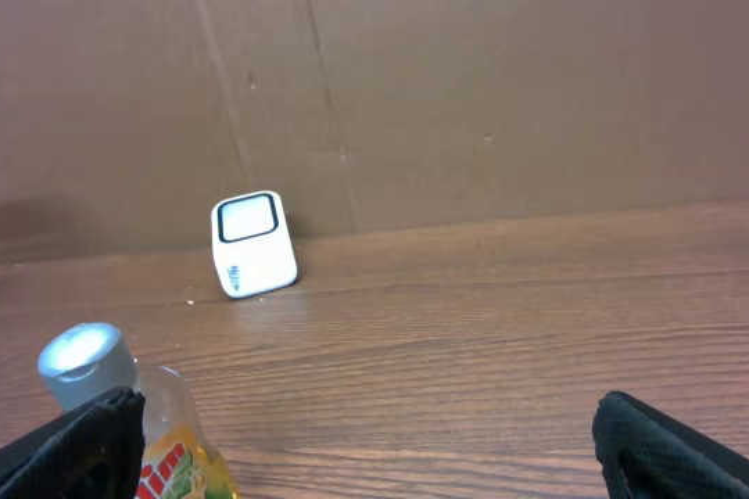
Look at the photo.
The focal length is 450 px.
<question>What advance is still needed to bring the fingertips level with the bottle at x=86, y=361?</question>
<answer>~71 mm.</answer>
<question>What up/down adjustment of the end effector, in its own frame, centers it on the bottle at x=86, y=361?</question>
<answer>Down: 45 mm.</answer>
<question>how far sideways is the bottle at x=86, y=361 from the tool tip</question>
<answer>Left: 118 mm.</answer>
